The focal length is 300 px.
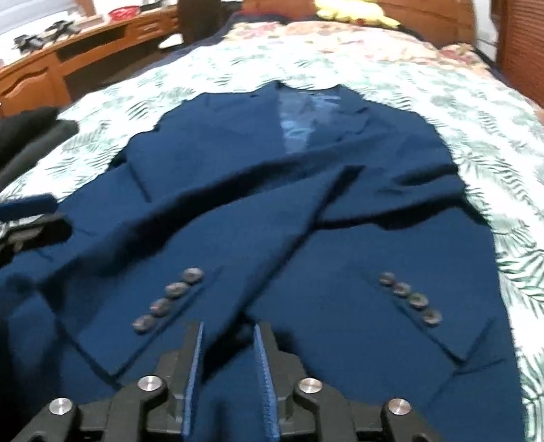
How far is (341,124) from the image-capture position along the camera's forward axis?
412mm

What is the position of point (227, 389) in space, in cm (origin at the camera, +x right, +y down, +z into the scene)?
(-2.2, 9.2, 14.2)

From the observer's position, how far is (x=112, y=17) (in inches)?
54.86

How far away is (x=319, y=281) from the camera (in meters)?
0.195

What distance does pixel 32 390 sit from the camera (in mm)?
126

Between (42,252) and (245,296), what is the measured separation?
19.9 centimetres

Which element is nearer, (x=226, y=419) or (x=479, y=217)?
(x=226, y=419)

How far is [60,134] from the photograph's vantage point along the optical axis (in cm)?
45.1

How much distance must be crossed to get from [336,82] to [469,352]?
606 millimetres

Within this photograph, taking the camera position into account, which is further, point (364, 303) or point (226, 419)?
point (364, 303)

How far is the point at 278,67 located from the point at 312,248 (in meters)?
0.640

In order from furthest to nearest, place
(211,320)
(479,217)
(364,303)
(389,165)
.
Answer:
(389,165) → (479,217) → (364,303) → (211,320)

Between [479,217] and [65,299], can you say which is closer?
[65,299]

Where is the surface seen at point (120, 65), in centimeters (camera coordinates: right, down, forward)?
(-79.7, -89.6, 132.1)

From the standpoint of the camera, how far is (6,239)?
115 mm

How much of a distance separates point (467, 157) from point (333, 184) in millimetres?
260

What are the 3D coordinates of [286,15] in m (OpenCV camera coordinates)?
(0.141, -1.251, 1.474)

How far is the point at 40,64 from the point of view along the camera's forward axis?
840 mm

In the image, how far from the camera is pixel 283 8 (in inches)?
58.00

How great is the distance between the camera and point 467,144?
391mm

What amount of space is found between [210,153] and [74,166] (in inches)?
9.25

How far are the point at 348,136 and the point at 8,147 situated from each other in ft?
1.818

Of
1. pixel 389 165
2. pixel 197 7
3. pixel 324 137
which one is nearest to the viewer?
pixel 389 165
